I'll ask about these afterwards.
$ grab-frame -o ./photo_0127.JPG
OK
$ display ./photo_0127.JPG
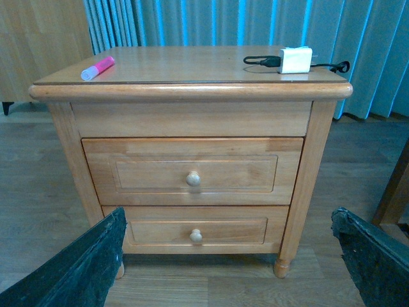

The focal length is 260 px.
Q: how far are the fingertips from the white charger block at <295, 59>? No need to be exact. ~38 cm
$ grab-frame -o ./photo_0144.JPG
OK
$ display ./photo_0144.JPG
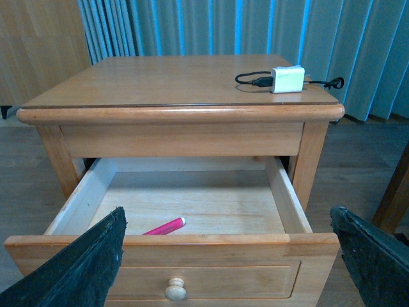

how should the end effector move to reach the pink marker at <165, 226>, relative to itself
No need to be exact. 7 cm to the left, 24 cm down, 23 cm forward
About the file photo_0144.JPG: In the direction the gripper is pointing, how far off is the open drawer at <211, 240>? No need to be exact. ~12 cm
